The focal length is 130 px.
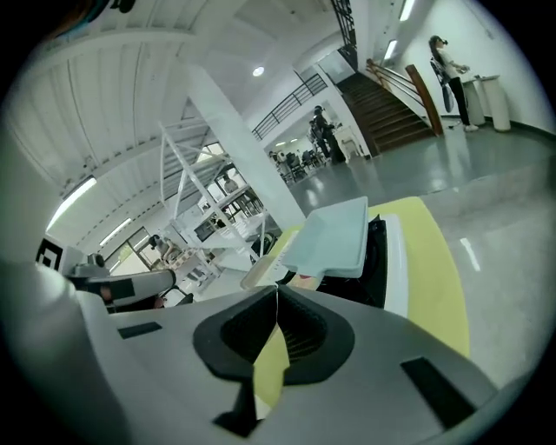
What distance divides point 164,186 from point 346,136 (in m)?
3.704

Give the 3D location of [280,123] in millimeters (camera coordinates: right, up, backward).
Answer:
(165, 5127, -5970)

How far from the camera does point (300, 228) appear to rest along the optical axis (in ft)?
2.250

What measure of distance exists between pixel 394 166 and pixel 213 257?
13.116ft

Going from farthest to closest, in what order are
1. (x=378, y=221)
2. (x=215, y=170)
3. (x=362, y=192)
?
(x=215, y=170) > (x=362, y=192) > (x=378, y=221)

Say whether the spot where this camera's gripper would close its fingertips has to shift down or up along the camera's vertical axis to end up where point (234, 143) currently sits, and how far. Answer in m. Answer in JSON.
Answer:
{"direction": "up", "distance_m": 0.793}

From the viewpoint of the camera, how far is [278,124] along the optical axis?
237.23 inches

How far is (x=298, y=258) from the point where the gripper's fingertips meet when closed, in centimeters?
18.9

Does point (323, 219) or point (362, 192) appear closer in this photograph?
point (323, 219)

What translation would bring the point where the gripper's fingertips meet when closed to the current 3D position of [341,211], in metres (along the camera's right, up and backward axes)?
(0.182, 0.079, -0.226)

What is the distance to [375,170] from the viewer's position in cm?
160.3

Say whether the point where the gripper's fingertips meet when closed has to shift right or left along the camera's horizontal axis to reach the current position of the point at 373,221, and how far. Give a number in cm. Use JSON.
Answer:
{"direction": "right", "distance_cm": 23.6}

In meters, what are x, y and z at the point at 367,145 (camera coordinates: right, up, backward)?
(1.694, 1.412, -1.955)

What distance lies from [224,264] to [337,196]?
2.261 m

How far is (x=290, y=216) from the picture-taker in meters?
1.418

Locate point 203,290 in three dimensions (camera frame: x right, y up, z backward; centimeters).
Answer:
(-148.9, -141.4, -227.9)

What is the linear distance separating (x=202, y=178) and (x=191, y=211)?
474.3 centimetres

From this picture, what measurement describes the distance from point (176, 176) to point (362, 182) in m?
2.829

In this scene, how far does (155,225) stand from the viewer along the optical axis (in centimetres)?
395.5

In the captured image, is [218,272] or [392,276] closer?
[392,276]

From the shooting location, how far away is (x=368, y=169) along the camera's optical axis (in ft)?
5.848

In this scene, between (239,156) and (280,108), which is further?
(280,108)

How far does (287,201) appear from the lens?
4.574 feet

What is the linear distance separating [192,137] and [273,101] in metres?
6.622

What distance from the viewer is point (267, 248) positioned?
1.476 metres

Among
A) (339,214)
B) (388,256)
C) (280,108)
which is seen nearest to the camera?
(388,256)

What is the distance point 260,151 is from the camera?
4.062 ft
